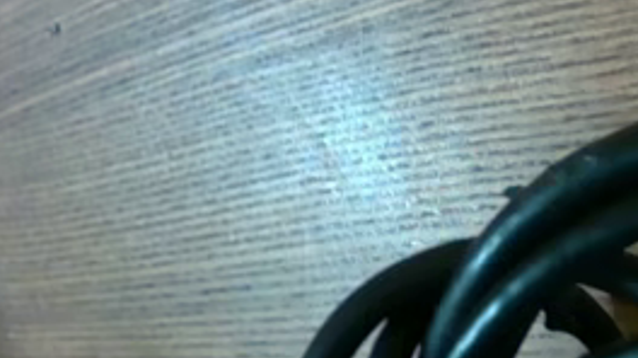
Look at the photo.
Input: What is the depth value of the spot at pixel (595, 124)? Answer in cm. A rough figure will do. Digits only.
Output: 12
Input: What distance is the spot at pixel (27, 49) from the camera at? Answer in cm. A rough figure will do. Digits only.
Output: 21
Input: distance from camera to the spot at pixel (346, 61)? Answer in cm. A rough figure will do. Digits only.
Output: 15
